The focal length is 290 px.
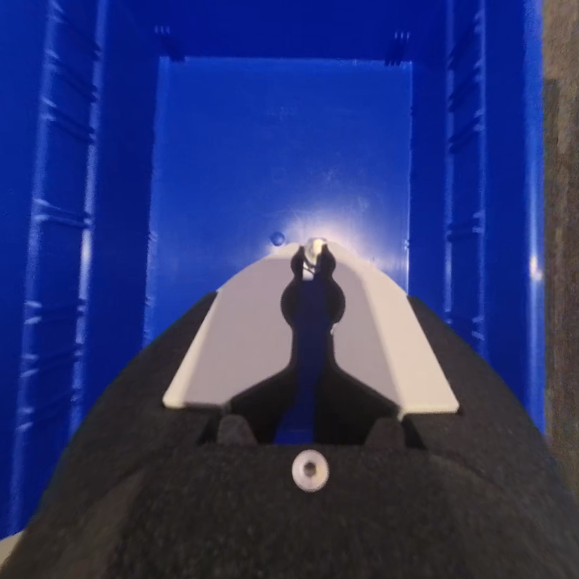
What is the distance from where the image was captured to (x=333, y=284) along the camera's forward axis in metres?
0.10

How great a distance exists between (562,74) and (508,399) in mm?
1360

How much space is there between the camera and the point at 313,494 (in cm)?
4.9

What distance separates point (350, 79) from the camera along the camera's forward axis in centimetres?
19.6

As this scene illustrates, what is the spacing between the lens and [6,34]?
12.1 centimetres

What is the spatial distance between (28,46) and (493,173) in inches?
8.18

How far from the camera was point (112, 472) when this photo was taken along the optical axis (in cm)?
5.7

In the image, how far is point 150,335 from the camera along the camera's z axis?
21.8cm

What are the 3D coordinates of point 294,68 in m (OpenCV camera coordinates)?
(0.005, -0.160, 0.200)

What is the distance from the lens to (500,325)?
0.373 feet

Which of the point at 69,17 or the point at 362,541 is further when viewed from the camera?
the point at 69,17

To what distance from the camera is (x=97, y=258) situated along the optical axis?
6.83 inches

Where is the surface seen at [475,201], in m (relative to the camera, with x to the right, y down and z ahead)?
(0.086, -0.041, 0.125)

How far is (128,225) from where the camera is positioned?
7.65 inches

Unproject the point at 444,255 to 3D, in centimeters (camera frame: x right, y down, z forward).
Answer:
(8.5, -1.9, 15.1)

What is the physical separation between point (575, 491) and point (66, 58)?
4.693ft

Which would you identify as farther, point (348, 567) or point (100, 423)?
point (100, 423)

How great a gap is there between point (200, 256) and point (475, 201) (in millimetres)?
172

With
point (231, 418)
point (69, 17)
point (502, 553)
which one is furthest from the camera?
point (69, 17)

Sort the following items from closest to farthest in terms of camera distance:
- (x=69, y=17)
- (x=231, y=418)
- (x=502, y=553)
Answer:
(x=502, y=553), (x=231, y=418), (x=69, y=17)

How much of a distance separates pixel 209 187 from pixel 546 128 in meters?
1.19

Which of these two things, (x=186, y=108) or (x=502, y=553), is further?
(x=186, y=108)

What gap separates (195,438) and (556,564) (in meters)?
0.06
